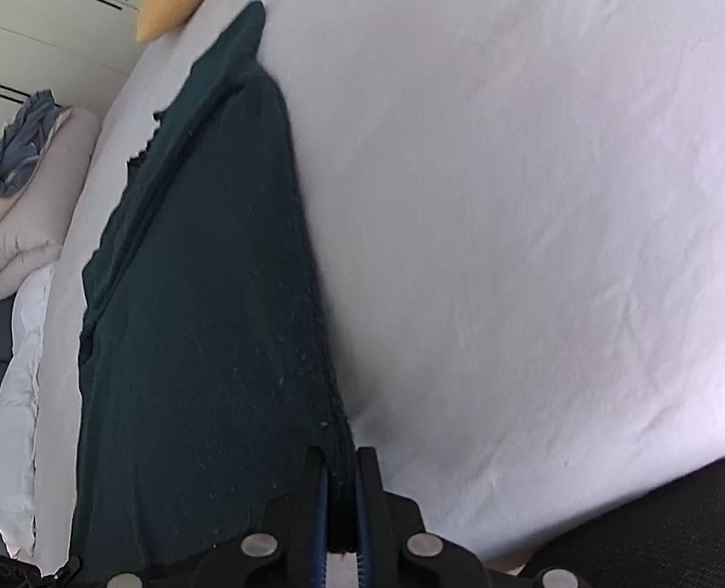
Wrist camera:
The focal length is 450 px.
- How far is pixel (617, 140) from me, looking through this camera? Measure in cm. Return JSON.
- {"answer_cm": 10.9}
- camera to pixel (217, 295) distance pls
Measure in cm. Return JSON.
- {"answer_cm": 25.7}
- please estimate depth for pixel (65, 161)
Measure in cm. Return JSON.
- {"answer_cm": 132.6}
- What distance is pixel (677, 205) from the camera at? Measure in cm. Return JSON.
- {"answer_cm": 9.3}
